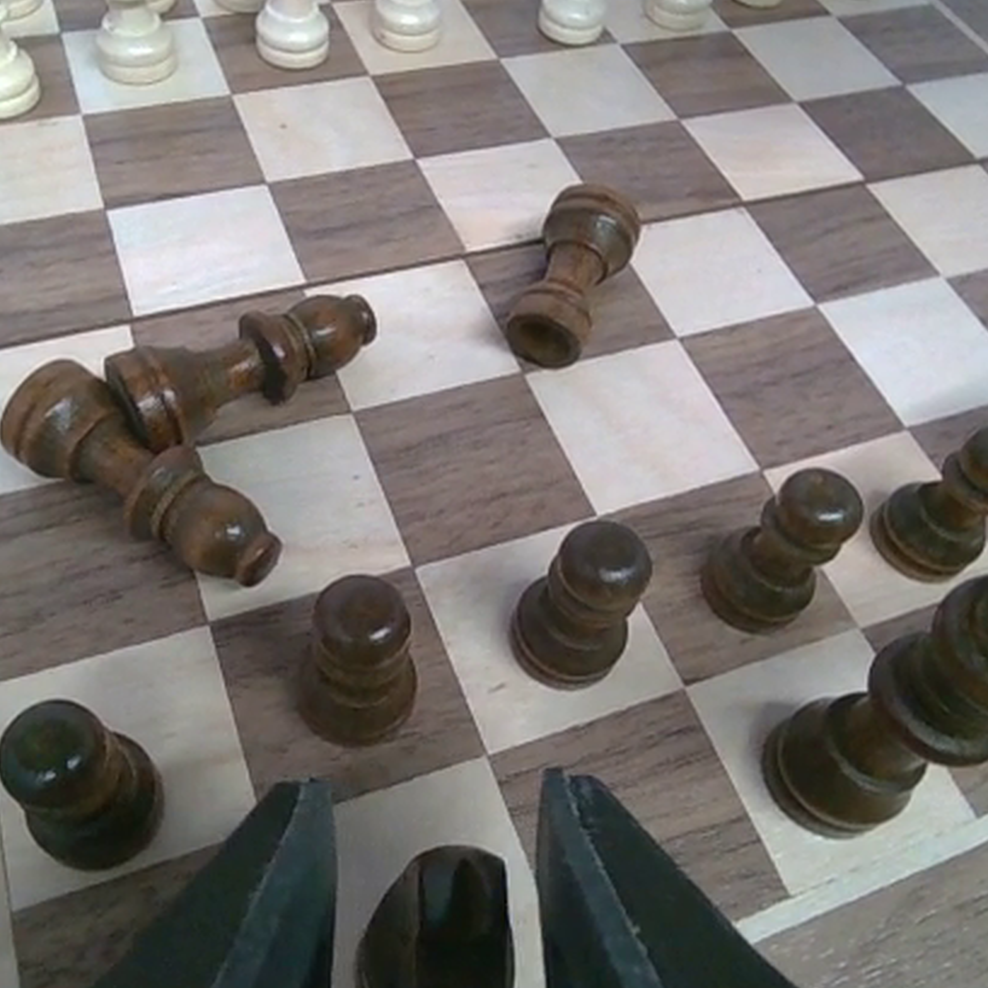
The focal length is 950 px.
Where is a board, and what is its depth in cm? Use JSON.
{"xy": [902, 223], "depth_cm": 19.4}
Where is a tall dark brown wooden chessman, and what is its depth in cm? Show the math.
Position in the image: (66, 428)
Opposite edges: (17, 388), (264, 574)
Size in pixels = sqrt((264 - 17)^2 + (574 - 388)^2) = 309 px
Physical size: about 4.3 cm
Distance = focal length * physical size / size in pixels = 950 * 4.3 / 309 = 13.2 cm
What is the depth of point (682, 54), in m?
0.221
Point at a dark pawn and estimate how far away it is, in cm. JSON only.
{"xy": [80, 783], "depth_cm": 9.7}
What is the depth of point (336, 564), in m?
0.140
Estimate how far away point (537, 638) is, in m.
0.129
